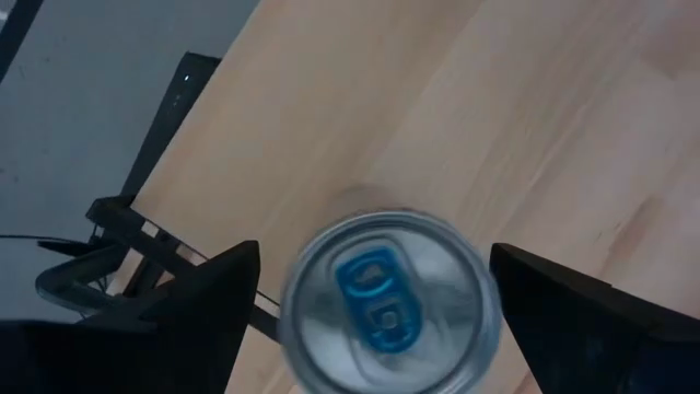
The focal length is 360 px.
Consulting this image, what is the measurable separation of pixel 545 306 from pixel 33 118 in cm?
155.4

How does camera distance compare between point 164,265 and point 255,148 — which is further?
point 255,148

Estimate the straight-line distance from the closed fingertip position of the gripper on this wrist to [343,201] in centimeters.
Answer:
10.6

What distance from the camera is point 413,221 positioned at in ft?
0.274

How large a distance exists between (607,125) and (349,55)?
0.300m

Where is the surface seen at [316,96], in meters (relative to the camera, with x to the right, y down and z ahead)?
(-0.021, -0.061, 0.208)

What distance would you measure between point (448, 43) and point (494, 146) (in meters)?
0.066

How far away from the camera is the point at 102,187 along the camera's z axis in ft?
3.841

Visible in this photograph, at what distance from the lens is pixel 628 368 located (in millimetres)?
62

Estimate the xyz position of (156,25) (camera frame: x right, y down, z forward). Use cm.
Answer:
(-62.5, -56.0, 112.2)

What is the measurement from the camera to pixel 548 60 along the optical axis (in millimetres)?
207

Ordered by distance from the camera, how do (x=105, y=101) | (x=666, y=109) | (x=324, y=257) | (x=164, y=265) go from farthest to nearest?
(x=105, y=101)
(x=666, y=109)
(x=164, y=265)
(x=324, y=257)

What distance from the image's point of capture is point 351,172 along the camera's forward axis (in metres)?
0.212

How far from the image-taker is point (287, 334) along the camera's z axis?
0.278ft

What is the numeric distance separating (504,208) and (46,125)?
146.5cm

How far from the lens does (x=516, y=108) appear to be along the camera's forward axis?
0.210 metres

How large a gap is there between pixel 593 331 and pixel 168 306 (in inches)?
3.19

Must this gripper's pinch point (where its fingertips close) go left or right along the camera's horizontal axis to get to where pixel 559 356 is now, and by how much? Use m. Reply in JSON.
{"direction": "right", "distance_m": 0.036}

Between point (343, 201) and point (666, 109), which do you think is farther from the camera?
point (666, 109)

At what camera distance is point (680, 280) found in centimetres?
37.0

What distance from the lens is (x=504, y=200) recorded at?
8.45 inches

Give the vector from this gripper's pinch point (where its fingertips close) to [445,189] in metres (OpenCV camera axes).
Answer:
(0.046, -0.026, 0.104)

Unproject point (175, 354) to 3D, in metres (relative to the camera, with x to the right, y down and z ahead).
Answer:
(-0.032, 0.027, 0.063)

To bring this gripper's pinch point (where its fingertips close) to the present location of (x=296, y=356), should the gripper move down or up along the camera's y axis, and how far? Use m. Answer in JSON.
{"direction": "down", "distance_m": 0.018}

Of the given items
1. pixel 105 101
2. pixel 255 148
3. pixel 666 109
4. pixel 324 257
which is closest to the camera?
pixel 324 257

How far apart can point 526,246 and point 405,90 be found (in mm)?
245
